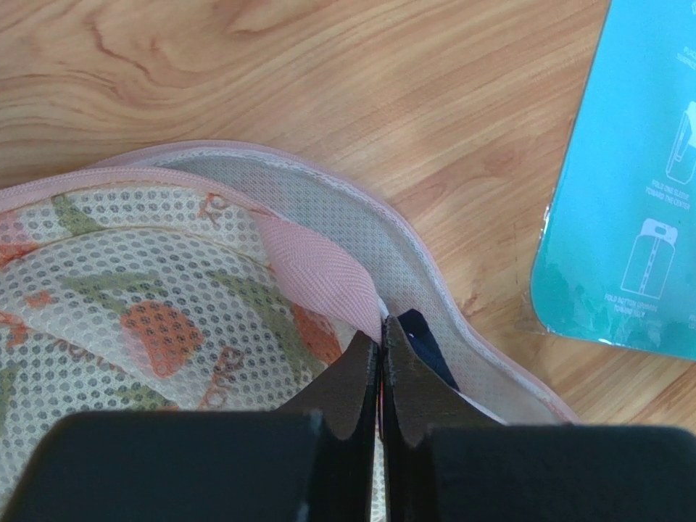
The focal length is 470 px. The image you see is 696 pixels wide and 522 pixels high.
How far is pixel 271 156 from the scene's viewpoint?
0.18m

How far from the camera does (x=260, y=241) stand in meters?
0.16

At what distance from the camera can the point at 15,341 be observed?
0.15 m

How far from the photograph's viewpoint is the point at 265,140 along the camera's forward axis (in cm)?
18.5

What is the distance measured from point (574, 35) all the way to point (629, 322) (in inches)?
6.50

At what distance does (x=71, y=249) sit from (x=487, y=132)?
17.3 centimetres

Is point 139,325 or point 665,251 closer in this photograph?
point 139,325

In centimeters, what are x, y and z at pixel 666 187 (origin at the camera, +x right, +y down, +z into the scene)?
(18.5, -4.3, 25.8)

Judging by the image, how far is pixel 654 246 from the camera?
264mm

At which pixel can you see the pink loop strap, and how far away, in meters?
[310,272], 0.147 meters

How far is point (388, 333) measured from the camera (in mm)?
122

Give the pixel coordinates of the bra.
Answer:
[422, 339]

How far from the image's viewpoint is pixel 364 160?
0.654ft

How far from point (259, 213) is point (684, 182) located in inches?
9.96

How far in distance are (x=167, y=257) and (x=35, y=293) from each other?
0.04 m

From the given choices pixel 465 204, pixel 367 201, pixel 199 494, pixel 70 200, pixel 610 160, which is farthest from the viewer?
pixel 610 160

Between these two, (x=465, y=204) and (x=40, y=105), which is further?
(x=465, y=204)

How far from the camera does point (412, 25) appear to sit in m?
0.20

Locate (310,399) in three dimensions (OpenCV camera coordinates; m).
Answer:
(-0.006, 0.024, 0.083)
